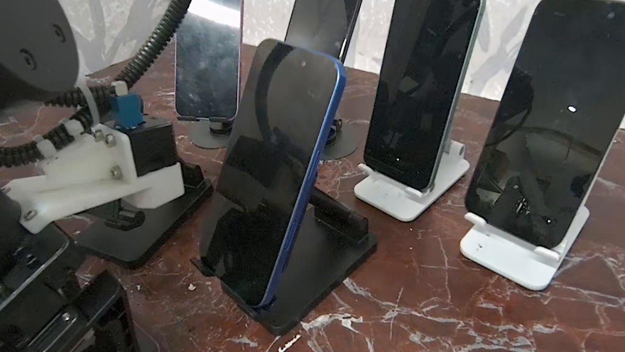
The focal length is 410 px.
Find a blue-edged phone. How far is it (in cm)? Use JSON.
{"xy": [292, 92], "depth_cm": 24.3}
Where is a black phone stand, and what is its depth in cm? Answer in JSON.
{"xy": [333, 243], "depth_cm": 33.9}
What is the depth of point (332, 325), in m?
0.29
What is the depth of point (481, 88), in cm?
56.8
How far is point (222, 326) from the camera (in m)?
0.29
